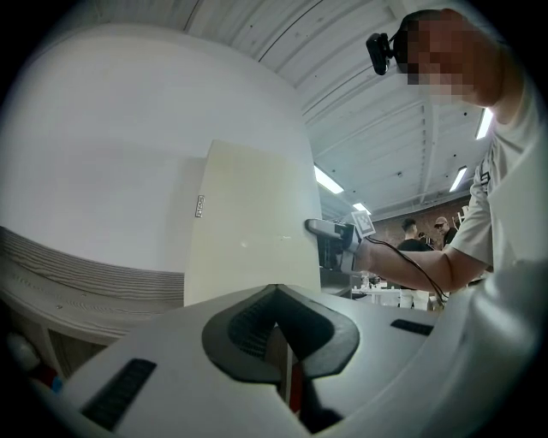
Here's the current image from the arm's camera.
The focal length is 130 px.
- I want the depth gap: how far behind the spot at pixel [196, 293] is the spot at pixel [261, 247]?
- ~2.4 inches.
- When you look at this picture and think about how far things are from the camera, which would you say is nearer, the spot at pixel [207, 149] or the spot at pixel [169, 154]?
- The spot at pixel [169, 154].
- distance camera the spot at pixel [268, 184]
- ~10.1 inches.
- Can you tell if the spot at pixel [346, 172] is more than 200 inches away from the camera? Return a boolean.
- False
- What's the z-distance of the spot at pixel [336, 176] from the camera?
- ~97.0 inches.
